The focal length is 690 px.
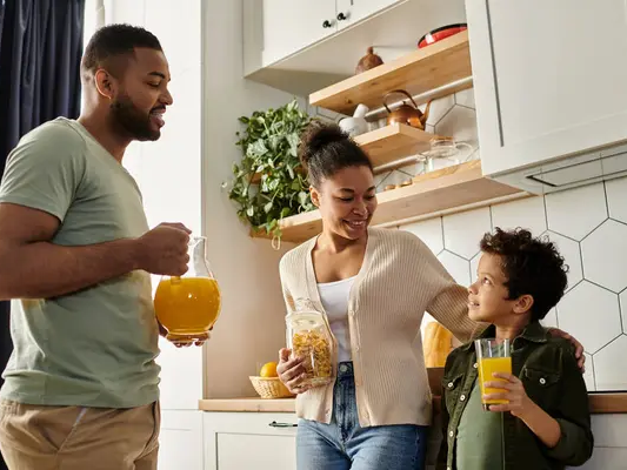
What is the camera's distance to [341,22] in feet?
7.76

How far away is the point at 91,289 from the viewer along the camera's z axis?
1192mm

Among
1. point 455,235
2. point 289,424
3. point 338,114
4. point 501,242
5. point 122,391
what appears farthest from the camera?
point 338,114

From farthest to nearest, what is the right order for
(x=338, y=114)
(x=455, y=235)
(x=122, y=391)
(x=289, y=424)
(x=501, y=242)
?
(x=338, y=114) > (x=455, y=235) > (x=289, y=424) > (x=501, y=242) > (x=122, y=391)

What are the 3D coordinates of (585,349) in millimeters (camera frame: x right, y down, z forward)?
(795, 336, 2013)

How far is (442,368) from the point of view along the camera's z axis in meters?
1.72

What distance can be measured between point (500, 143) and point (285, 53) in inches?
40.6

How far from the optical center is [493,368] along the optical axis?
121 centimetres

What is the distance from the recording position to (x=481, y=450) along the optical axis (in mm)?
1331

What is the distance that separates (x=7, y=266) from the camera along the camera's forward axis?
3.53 feet

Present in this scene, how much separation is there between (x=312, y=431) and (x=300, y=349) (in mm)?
210

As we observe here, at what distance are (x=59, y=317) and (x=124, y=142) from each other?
1.31ft

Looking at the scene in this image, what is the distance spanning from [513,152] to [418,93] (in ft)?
2.51

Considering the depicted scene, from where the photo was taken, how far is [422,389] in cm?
152

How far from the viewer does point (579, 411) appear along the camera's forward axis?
4.30 feet

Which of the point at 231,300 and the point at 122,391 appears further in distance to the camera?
the point at 231,300

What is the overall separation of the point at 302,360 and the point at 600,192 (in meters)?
1.12

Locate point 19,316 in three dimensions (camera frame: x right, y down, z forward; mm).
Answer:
(-520, 145, 1208)

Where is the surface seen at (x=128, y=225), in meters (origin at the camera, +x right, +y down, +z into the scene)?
(-0.34, -0.02, 1.27)

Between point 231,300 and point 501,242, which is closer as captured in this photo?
point 501,242

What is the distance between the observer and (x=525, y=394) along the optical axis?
1.23 m

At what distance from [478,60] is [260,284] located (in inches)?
45.5

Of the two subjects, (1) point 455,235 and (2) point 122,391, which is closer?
(2) point 122,391
